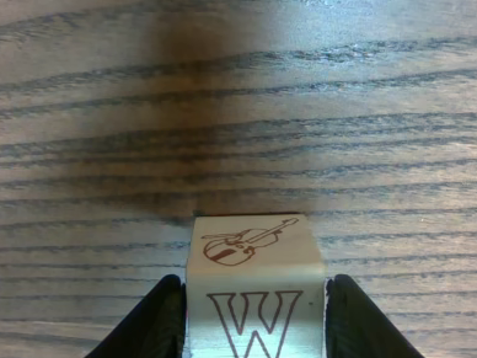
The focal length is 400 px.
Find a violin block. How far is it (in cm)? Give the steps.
Position in the image: (256, 271)
Edge pixels: (187, 296), (324, 294)
Apparent size = √((324 − 187)² + (296 − 294)²) = 137 px
Actual size ≈ 3.0 cm
Distance from the camera = focal length × actual size / apparent size = 400 × 3.0 / 137 = 8.8 cm
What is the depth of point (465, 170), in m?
0.113
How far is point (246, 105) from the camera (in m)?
0.106
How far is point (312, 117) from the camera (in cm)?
10.8
